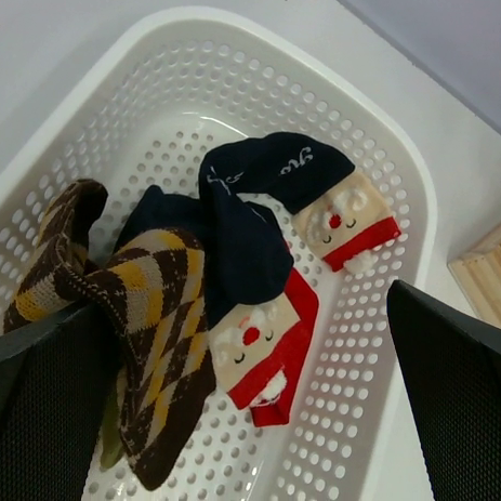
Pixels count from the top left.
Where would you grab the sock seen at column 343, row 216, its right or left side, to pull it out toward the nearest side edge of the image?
right
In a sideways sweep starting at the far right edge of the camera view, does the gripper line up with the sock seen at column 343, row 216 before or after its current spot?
before
